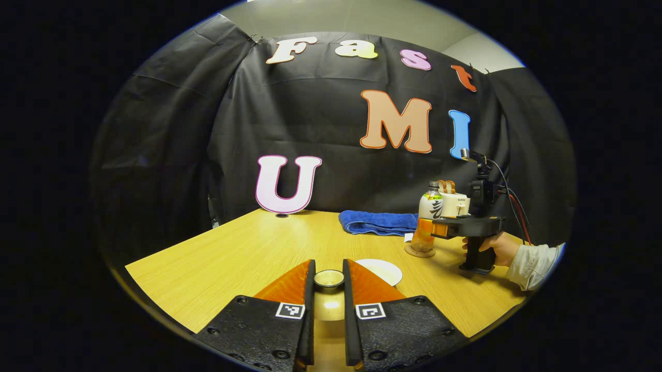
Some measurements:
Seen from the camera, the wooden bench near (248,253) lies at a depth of 32.3 cm.
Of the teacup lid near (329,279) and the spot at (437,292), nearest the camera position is the teacup lid near (329,279).
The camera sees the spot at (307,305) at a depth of 7.0 cm.
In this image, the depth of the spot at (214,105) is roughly 56.9 cm.
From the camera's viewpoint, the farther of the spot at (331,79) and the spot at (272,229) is the spot at (331,79).
